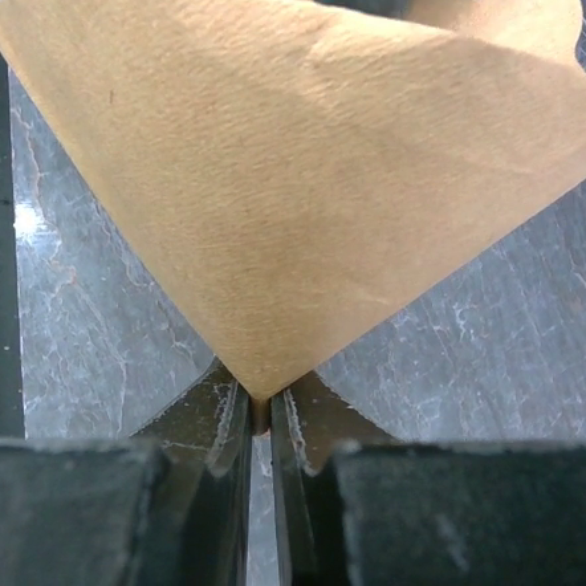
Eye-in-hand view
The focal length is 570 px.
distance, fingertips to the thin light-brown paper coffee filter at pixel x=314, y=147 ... 3.2 inches
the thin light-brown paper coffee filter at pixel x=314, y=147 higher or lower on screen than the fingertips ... higher
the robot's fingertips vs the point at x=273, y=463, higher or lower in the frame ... higher
